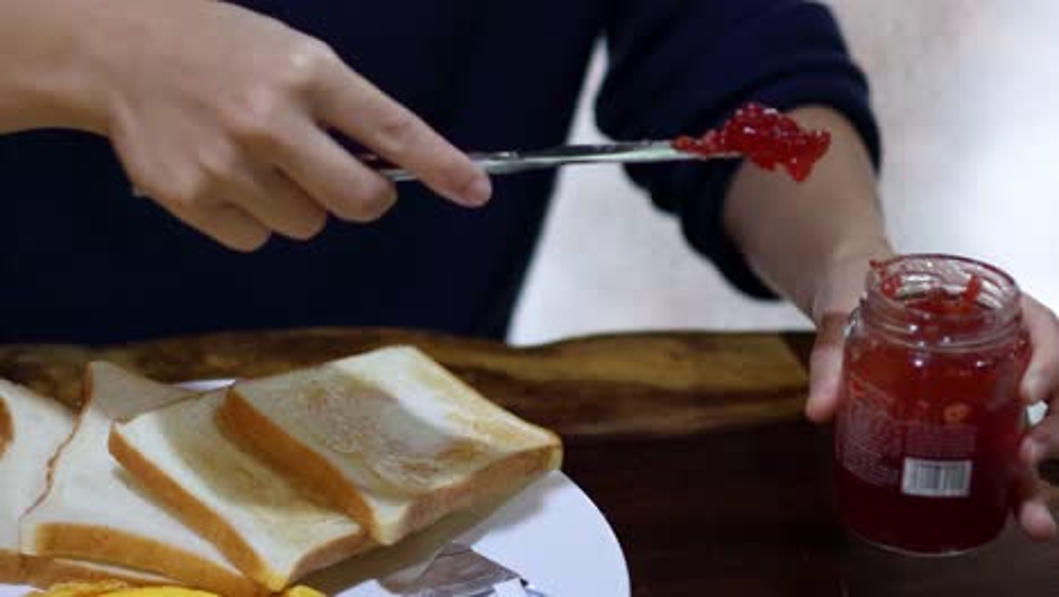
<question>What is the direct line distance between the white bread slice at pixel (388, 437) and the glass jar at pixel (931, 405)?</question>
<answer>8.4in</answer>
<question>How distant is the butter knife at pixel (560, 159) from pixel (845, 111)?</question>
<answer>11.7in</answer>
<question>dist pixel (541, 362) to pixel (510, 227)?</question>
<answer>7.5in</answer>
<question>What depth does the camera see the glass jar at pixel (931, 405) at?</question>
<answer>34.0in</answer>
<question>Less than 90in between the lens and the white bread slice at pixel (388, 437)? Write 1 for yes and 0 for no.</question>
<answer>1</answer>
